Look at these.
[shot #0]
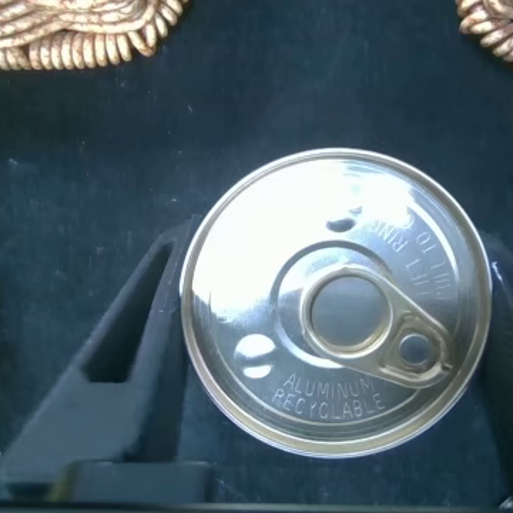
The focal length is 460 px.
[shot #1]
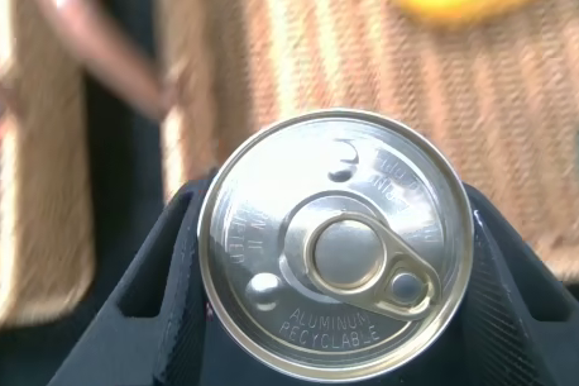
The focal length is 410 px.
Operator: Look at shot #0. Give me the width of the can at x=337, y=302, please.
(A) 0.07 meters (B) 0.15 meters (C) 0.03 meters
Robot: A
